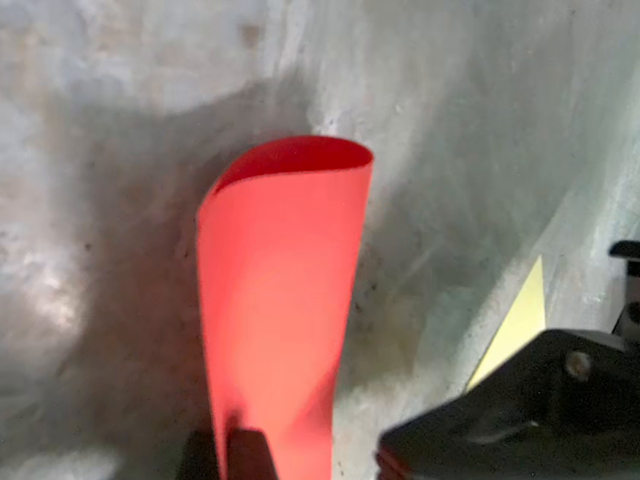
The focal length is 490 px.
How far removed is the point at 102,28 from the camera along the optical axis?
6.4 cm

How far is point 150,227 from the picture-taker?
79 mm

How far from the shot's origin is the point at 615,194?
0.328 metres

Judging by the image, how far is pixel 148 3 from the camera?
0.068 meters

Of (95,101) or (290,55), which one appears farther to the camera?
(290,55)

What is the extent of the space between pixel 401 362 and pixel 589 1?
16.4cm

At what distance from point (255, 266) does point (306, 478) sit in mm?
58

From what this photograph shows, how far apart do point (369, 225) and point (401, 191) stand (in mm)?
15

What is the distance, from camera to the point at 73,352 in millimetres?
73

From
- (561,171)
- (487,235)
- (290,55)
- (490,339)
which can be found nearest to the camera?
(290,55)

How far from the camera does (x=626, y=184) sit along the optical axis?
0.344 m

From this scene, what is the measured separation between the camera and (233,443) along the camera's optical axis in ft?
0.301

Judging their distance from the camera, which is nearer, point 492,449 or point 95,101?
point 95,101

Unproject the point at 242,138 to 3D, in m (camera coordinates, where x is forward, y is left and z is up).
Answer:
(0.090, 0.015, 0.018)

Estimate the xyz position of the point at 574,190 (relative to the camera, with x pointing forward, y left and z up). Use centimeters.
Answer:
(26.2, -11.8, 2.4)

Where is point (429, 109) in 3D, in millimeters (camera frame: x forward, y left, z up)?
(141, -29, 34)

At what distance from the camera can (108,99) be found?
6.7cm

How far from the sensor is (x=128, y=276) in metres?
0.078

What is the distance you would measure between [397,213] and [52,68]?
0.099m

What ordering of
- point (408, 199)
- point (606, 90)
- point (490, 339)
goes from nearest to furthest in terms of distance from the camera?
point (408, 199), point (490, 339), point (606, 90)

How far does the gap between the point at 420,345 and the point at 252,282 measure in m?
0.094

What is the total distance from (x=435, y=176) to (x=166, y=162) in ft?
0.309

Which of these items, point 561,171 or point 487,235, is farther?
point 561,171
